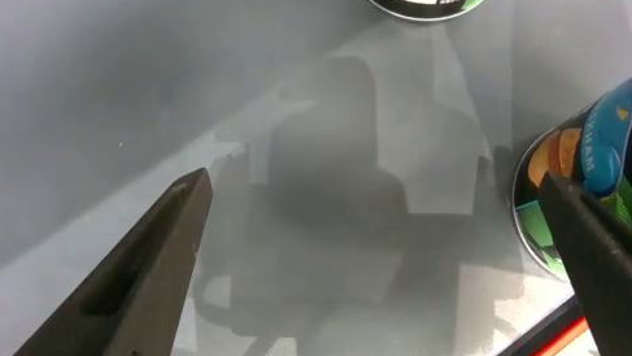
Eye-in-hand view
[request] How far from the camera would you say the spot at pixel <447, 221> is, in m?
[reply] around 0.164 meters
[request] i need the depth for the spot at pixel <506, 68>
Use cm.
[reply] around 17.7 centimeters
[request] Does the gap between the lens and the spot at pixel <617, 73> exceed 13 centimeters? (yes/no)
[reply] yes
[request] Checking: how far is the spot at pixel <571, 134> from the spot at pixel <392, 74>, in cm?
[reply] around 7.6 centimeters
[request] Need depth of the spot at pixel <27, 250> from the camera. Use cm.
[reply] around 17.9 centimeters
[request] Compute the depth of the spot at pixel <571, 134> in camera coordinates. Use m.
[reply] around 0.133 meters
